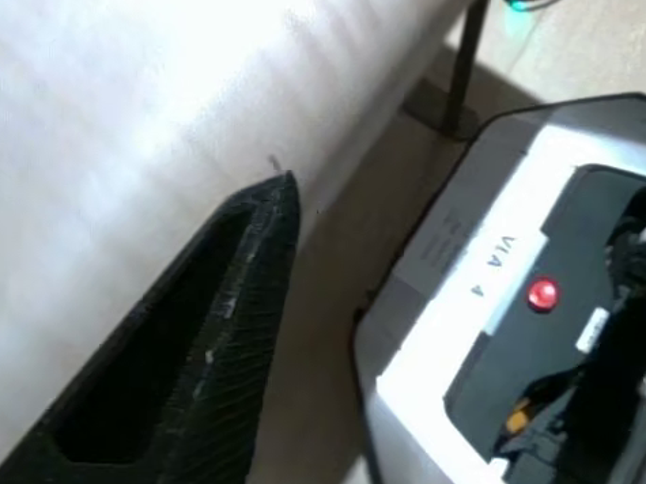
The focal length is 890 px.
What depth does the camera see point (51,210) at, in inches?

Maybe 9.4 in.

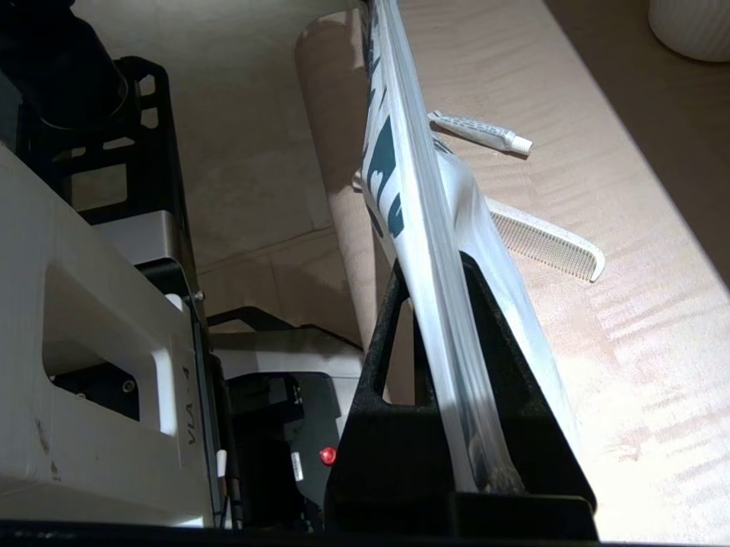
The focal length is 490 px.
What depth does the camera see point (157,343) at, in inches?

Maybe 13.5 in.

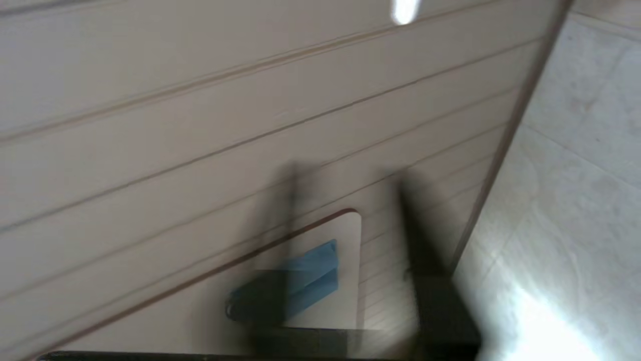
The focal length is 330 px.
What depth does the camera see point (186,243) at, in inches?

Maybe 24.5 in.

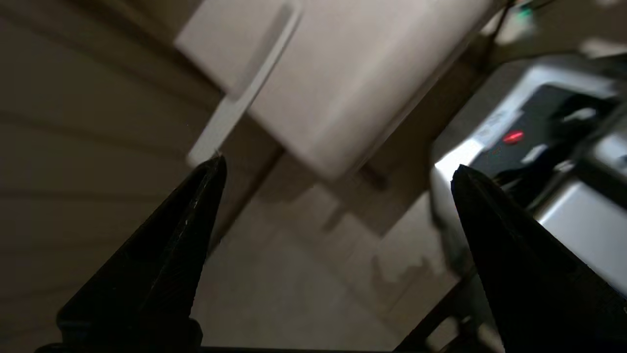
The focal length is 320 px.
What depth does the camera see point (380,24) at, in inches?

Maybe 9.7 in.

